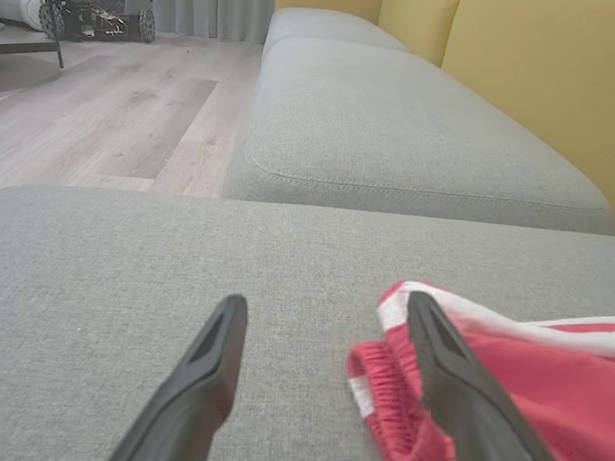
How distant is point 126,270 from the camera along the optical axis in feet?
0.845

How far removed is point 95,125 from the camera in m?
1.499

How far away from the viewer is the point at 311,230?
33.0 centimetres

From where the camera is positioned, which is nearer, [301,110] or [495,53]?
[301,110]

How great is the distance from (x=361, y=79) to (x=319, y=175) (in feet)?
1.485

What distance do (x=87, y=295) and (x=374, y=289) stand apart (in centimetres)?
17.0

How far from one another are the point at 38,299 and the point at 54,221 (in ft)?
0.323

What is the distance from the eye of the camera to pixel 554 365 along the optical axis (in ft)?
0.536

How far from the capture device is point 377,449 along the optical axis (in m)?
0.163

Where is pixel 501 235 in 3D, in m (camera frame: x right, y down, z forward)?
(0.176, 0.004, 0.364)

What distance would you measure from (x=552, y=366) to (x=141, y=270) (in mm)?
232

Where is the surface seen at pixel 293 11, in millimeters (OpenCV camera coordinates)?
(-71, -1151, 2251)

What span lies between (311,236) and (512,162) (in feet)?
1.326

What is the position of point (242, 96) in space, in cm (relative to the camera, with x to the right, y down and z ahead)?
(-31.0, -64.5, 204.8)

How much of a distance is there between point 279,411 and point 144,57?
2754mm

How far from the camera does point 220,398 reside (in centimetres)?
7.8

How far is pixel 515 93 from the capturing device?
37.18 inches

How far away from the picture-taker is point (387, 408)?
0.168m

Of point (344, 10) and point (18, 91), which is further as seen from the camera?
point (344, 10)

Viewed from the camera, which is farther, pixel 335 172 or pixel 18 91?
pixel 18 91

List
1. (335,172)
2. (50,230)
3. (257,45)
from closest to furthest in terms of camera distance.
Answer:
(50,230) < (335,172) < (257,45)

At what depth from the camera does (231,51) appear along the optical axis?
119.13 inches

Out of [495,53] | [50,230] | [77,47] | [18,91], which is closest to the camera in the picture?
[50,230]
